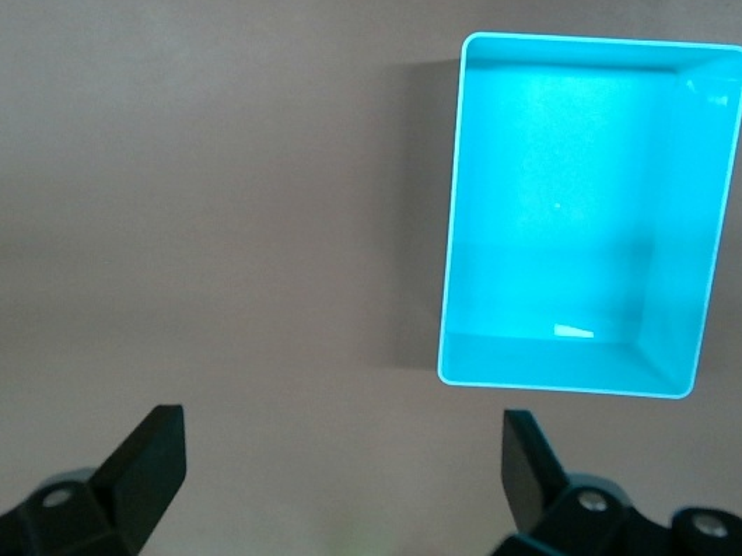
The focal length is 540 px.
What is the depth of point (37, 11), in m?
0.559
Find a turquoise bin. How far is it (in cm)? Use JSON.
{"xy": [594, 157], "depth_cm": 56.5}
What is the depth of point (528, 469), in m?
0.120
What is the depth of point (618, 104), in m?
0.553
